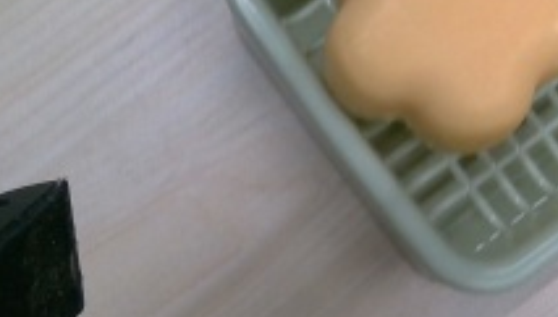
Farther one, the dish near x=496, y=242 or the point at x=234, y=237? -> The point at x=234, y=237
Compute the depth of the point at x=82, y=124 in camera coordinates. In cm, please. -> 19.1 cm
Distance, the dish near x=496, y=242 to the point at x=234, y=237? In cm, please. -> 8.0 cm
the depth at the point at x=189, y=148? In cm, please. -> 18.6 cm
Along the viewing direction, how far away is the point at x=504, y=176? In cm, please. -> 16.2 cm
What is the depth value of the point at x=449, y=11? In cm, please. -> 13.2 cm
